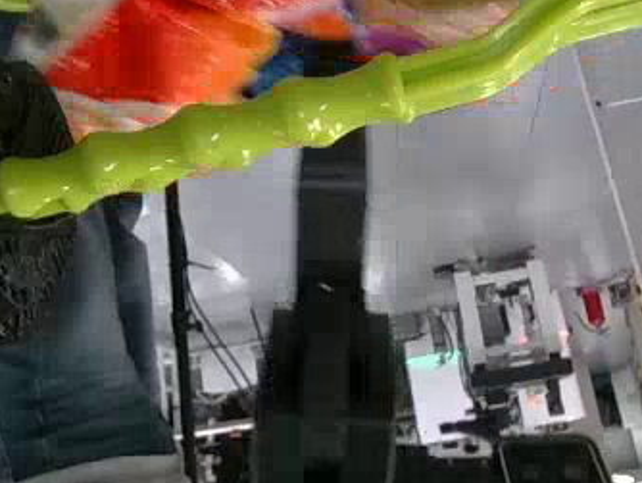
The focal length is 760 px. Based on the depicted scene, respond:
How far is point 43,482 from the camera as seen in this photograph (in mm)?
1162

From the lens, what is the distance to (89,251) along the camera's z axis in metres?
1.204

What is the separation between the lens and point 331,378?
0.923ft

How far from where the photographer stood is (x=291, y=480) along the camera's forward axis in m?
0.298

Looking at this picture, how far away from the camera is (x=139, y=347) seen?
1.433 metres

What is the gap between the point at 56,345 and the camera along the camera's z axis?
1156 mm

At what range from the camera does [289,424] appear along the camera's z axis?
0.288m

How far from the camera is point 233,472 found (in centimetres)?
34.8

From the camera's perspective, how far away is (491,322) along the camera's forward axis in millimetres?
4425
